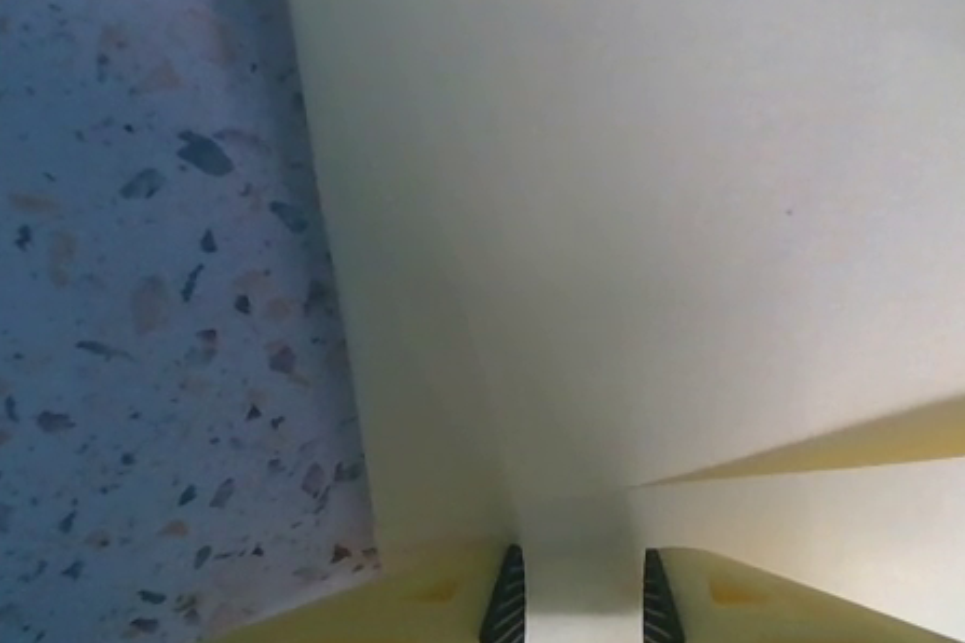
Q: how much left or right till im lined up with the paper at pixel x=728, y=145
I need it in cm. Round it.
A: Best guess: 2 cm right.
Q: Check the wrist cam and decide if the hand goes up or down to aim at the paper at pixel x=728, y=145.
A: The answer is up.
